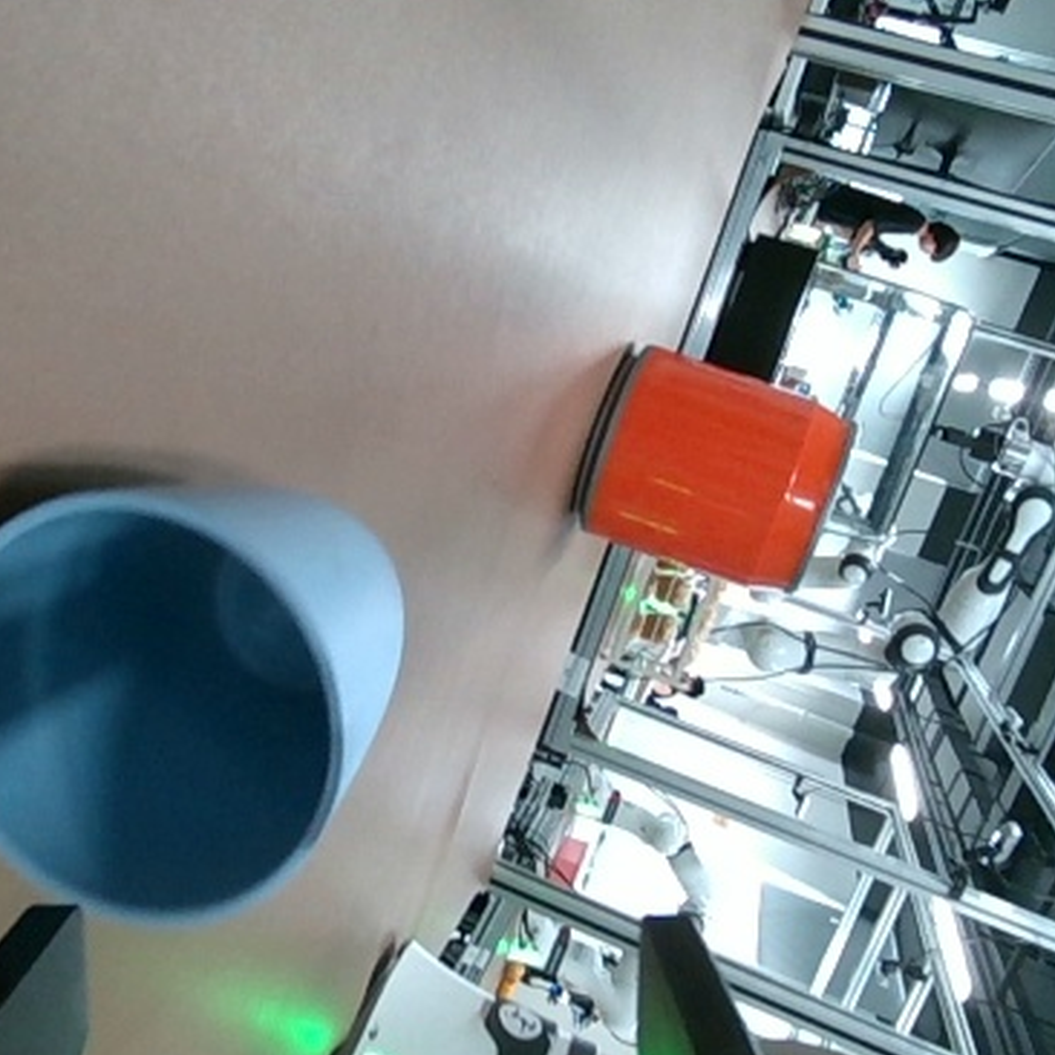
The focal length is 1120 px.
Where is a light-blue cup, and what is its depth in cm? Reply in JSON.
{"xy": [165, 664], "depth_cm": 26.6}
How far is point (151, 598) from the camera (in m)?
0.26
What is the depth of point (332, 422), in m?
0.36
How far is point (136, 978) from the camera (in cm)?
36.0
